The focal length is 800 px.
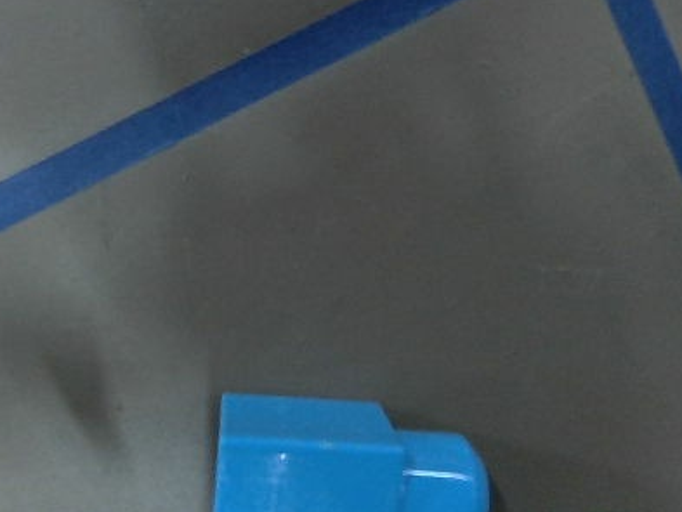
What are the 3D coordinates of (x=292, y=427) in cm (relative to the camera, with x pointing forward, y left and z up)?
(16.9, 1.0, -3.6)

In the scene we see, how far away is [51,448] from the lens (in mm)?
184

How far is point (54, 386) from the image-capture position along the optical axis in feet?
0.599

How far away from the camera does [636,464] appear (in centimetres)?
20.1

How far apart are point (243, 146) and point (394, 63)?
39mm

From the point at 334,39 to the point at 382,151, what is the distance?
0.028 metres

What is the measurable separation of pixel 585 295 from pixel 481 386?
32 mm

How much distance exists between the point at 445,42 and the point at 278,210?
2.11 inches

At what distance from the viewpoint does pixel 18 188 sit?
0.177m

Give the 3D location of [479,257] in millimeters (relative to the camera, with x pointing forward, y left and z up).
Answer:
(191, -32, 0)

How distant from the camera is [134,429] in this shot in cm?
18.6

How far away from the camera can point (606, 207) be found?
0.193m

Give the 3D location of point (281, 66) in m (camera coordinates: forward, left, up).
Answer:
(0.180, 0.013, 0.043)

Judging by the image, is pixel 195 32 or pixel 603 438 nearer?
pixel 195 32

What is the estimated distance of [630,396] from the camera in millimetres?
199

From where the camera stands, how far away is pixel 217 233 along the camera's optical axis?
18.3 cm

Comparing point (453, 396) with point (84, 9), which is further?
point (453, 396)

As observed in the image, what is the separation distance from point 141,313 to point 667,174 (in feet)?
0.415

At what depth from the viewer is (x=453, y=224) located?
0.620 feet

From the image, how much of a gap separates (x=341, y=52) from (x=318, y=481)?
9.3 centimetres
